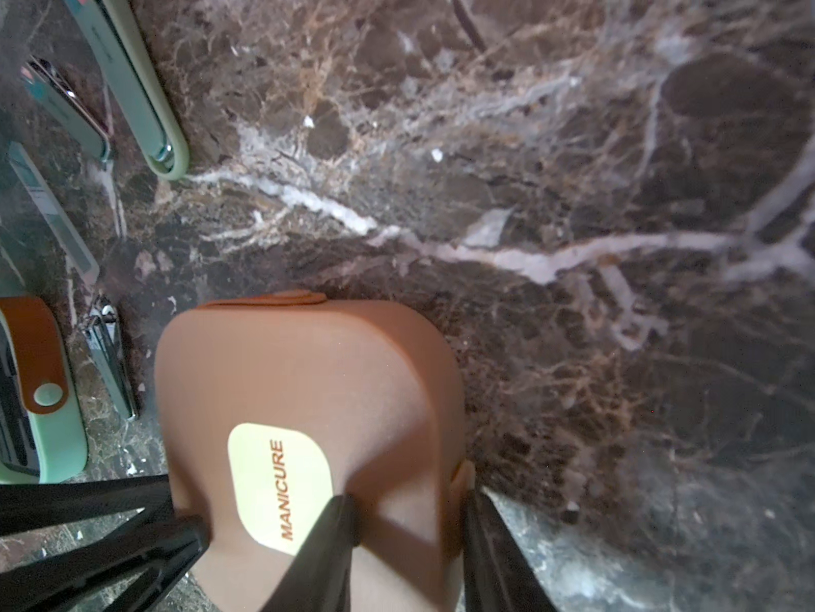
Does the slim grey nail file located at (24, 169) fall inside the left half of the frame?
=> yes
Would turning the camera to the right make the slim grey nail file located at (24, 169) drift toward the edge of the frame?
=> yes
